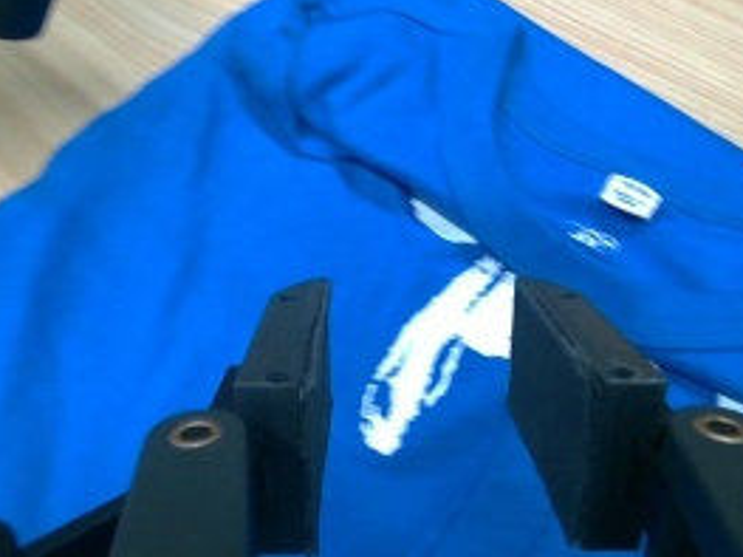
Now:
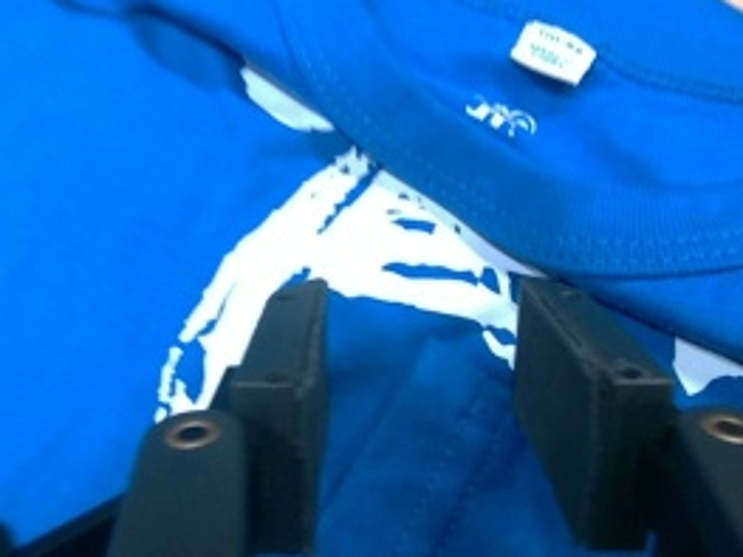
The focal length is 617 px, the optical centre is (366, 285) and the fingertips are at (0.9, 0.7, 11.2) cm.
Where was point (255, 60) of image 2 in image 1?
[422, 192]
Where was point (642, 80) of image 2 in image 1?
[694, 215]
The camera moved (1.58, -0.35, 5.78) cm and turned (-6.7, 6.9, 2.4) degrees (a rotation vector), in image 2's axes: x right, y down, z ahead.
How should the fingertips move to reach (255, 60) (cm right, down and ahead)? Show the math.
Match in image 1: (422, 192)
Lens distortion: small
Without the rotation = (422, 192) rotated by (6.7, -6.9, -2.4) degrees = (342, 116)
Parallax in x = 342 − 255 = 87 px
Pixels from centre = 342 − 366 = -24 px
Depth = (focal length × move right − pixels from centre × move ahead) ÷ parallax = (617 × 1.58 − (-24) × 5.78) ÷ 87 = (974.86 − (-138.72)) ÷ 87 = 1113.58 ÷ 87 = 12.8 cm
Right of the camera = (x − centre x) × depth ÷ focal length = (255 − 366) × 12.8 ÷ 617 = -2.3 cm
Down from the camera = (y − centre y) × depth ÷ focal length = (60 − 285) × 12.8 ÷ 617 = -4.7 cm
From the fingertips = (right, down, depth) − fingertips = (-2.3, -4.7, 12.8) − (0.9, 0.7, 11.2) = (-3.2, -5.4, 1.6) cm
Between the fingers? no
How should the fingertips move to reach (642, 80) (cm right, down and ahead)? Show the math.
Match in image 1: (694, 215)
Lens distortion: small
Without the rotation = (694, 215) rotated by (6.7, -6.9, -2.4) degrees = (605, 135)
Parallax in y = 135 − 80 = 55 px
Pixels from centre = 135 − 285 = -150 px
Depth = (focal length × move down − pixels from centre × move ahead) ÷ parallax = (617 × (-0.35) − (-150) × 5.78) ÷ 55 = (-215.95 − (-867)) ÷ 55 = 651.05 ÷ 55 = 11.8 cm
Right of the camera = (x − centre x) × depth ÷ focal length = (642 − 366) × 11.8 ÷ 617 = 5.3 cm
Down from the camera = (y − centre y) × depth ÷ focal length = (80 − 285) × 11.8 ÷ 617 = -3.9 cm
From the fingertips = (right, down, depth) − fingertips = (5.3, -3.9, 11.8) − (0.9, 0.7, 11.2) = (4.4, -4.6, 0.6) cm
Between the fingers? no
